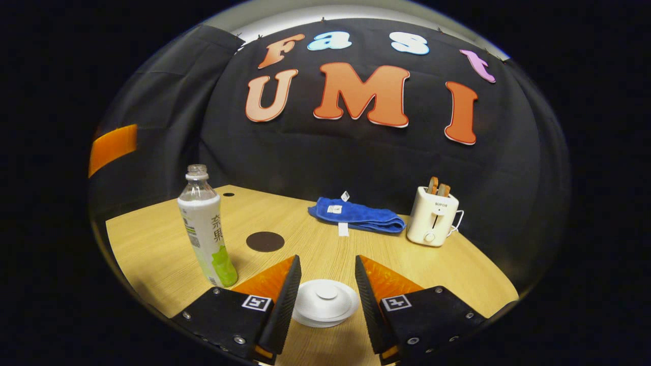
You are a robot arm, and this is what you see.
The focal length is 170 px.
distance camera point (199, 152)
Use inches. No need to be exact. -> Estimated at 29 inches.
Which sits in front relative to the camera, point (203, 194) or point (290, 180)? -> It's point (203, 194).
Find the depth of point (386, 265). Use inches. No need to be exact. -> Close to 12 inches.
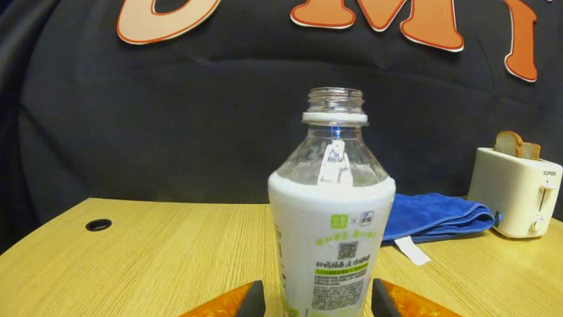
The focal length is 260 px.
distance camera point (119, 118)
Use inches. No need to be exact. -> Estimated at 17 inches.
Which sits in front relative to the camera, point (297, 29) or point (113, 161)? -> It's point (297, 29).
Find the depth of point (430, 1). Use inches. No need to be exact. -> Close to 14 inches.
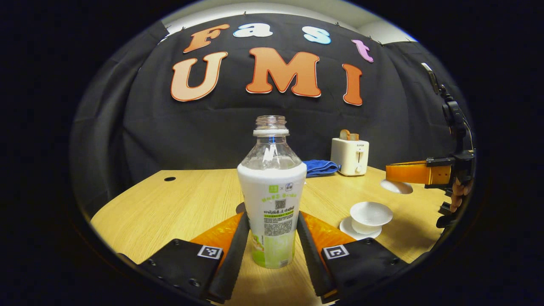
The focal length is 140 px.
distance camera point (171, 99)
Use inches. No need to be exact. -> Estimated at 19 inches.
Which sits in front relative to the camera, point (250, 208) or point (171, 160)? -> It's point (250, 208).
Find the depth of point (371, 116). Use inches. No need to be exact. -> Close to 26 inches.
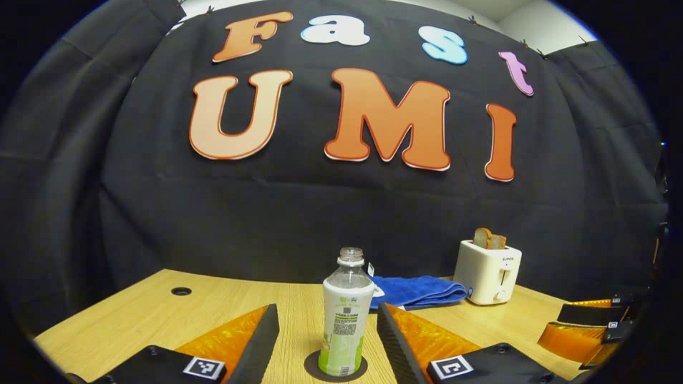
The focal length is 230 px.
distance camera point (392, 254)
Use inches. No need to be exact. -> Estimated at 25 inches.
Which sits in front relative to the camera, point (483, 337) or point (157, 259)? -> It's point (483, 337).
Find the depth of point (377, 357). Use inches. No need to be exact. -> Close to 10 inches.
